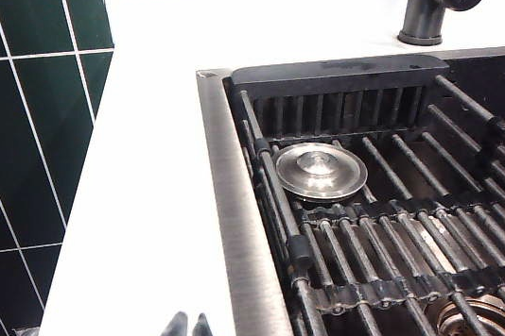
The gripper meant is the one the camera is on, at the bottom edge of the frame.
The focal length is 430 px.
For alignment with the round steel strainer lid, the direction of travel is right.
